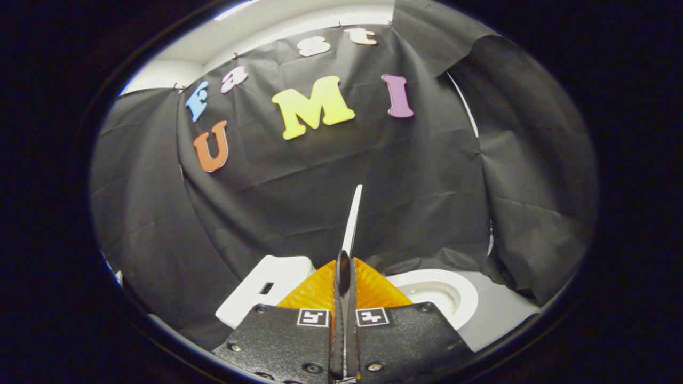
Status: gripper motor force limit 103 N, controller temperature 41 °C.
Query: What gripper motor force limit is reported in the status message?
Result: 103 N
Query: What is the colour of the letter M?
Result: Yellow
Query: How far into the scene is the spot at pixel <390, 181>, counting from the camera (inches)? Roughly is fine. Reply in plain English.
Result: About 36 inches.
Query: Between the spot at pixel <293, 229> and the spot at pixel <422, 86>, which is nearer the lens? Reply in plain English.
Result: The spot at pixel <422, 86>, it seems.
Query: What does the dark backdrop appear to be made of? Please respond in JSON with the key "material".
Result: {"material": "fabric"}
Query: Which is more close to camera, the black booth wall at <320, 186> or the point at <261, 291>? Reply in plain English.
Result: That's the point at <261, 291>.
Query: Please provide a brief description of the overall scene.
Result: A wide-angle view shows a space enclosed by dark hanging fabric, with large letters attached to it. In the foreground, a gripper with two square markers holds a slender, pale-tipped object upright. White objects with smooth surfaces are visible behind the gripper on either side.
Query: How far does the camera sit from the spot at pixel <282, 89> (inches)? Roughly is fine. Reply in plain English.
Result: It's 30 inches away.
